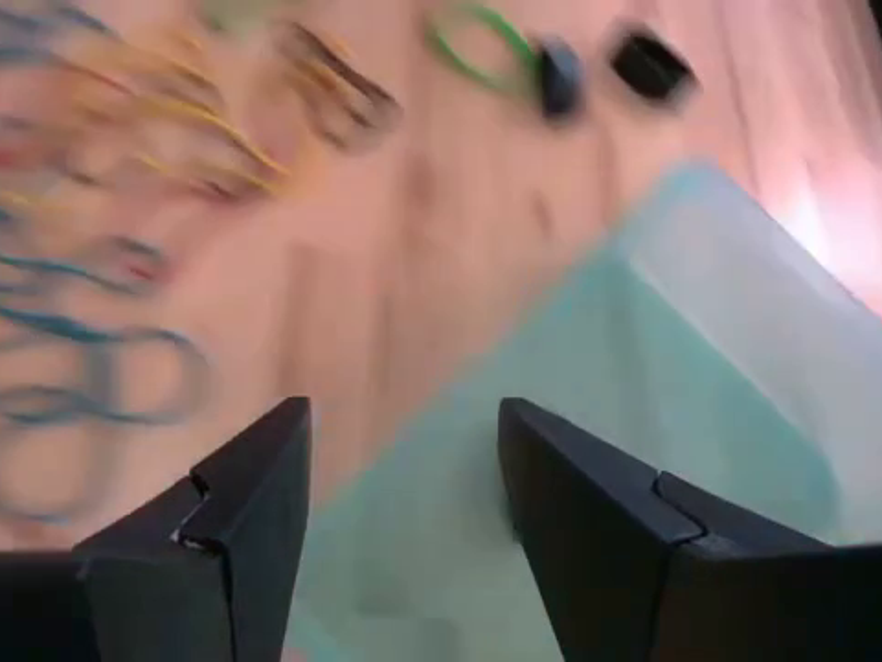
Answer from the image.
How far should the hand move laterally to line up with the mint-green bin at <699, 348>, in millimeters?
right 160 millimeters
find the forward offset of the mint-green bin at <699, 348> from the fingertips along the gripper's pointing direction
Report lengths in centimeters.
18.5 centimeters
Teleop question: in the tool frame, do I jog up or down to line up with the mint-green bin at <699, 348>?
down
